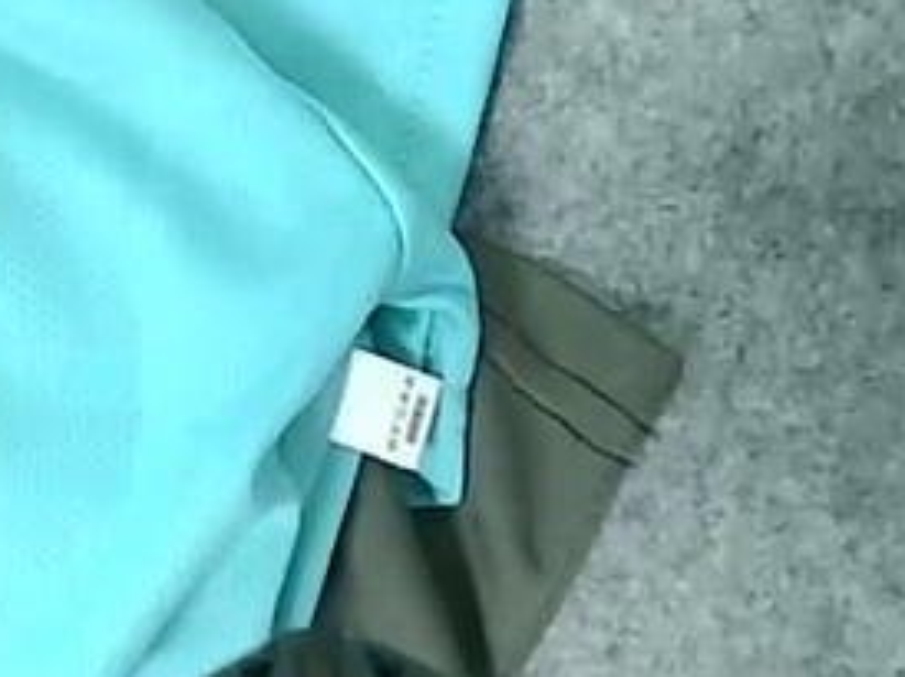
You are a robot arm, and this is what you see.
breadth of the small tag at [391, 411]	1.3cm
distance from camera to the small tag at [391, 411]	19.8cm
